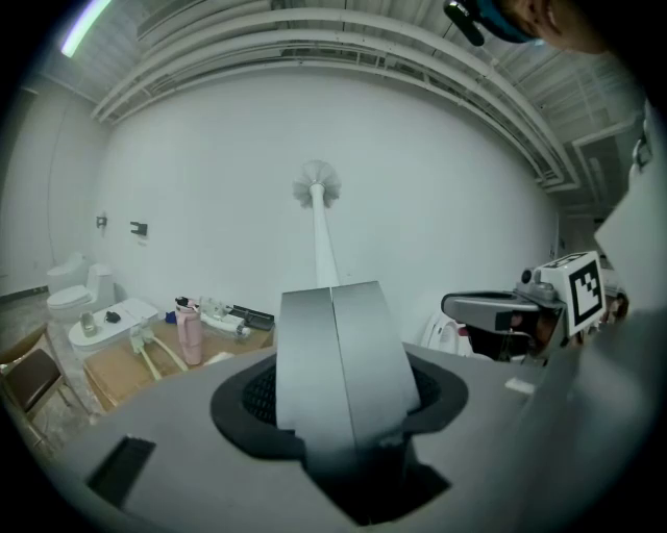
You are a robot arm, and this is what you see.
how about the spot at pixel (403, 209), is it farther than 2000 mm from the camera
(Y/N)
N

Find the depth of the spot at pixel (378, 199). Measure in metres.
0.876 m

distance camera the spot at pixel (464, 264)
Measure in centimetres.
96.3 cm

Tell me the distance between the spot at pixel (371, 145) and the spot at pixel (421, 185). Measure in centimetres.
41.6 cm

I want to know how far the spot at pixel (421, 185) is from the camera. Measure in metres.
0.888 m

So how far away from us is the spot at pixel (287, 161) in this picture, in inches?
32.9 in

